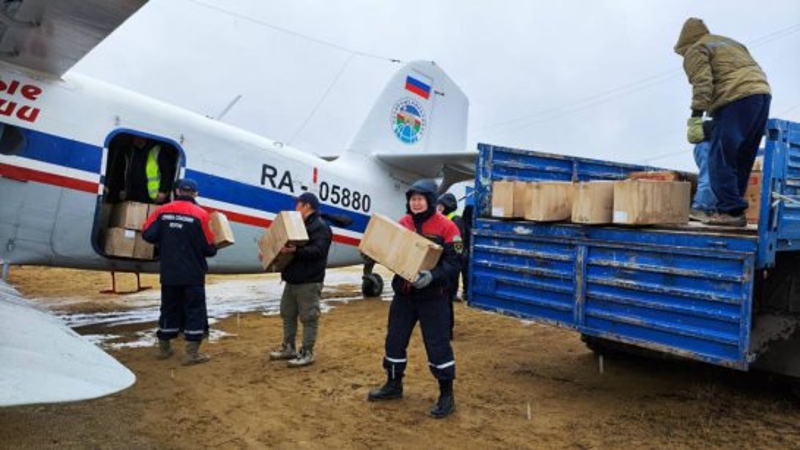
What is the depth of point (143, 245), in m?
6.82
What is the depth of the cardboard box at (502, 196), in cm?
510.2
